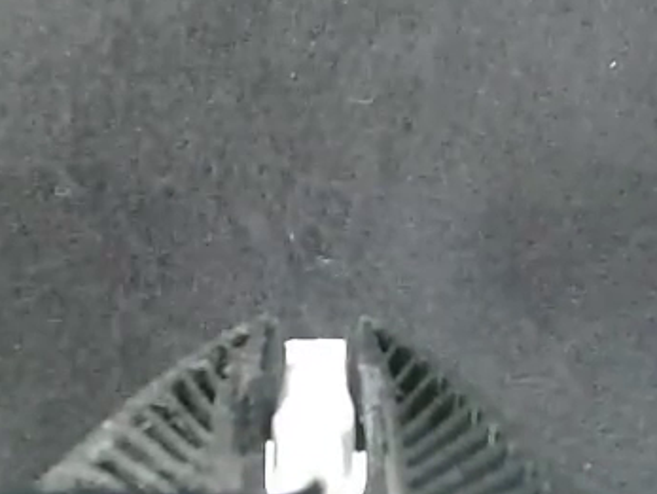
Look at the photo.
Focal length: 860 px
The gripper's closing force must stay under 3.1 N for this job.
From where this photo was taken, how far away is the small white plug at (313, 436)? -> about 0.117 meters
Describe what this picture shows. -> Two dark ribbed gripper fingers hold a small white object above a plain dark grey surface.
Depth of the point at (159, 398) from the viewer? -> about 0.110 meters
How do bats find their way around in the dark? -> Many bats make high-pitched calls and listen for the echoes.
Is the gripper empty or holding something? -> Holding something
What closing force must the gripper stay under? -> 3.1 N
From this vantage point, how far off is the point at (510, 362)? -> about 0.182 meters
